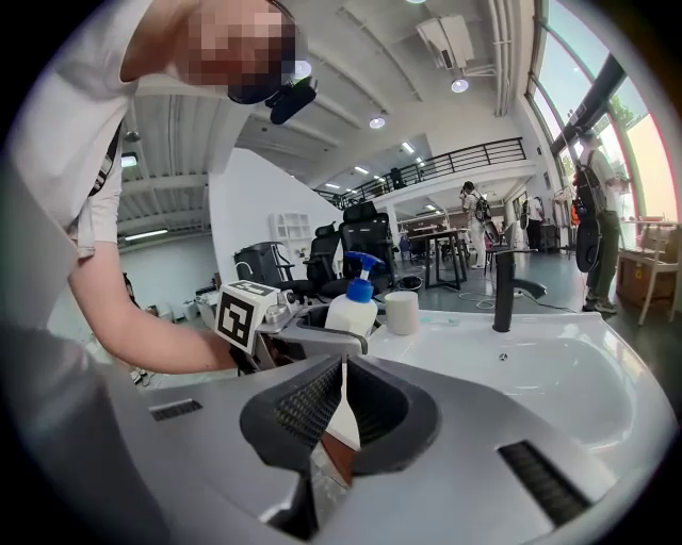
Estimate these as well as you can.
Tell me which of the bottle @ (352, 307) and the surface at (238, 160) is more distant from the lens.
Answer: The surface at (238, 160)
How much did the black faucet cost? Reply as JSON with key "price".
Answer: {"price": "can't tell from the photo"}
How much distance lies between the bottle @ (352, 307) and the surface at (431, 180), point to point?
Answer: 6.34 meters
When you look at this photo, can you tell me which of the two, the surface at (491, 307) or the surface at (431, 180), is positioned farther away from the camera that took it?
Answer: The surface at (431, 180)
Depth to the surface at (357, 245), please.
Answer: 1.57 meters
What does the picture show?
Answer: A fisheye view from a gripper shows a white sink with a black faucet, a pump bottle and a white cup, with a person leaning in and a large room with office chairs and other people behind.
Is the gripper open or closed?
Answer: Open, at least partly
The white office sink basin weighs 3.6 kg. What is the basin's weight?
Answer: 3.6 kg
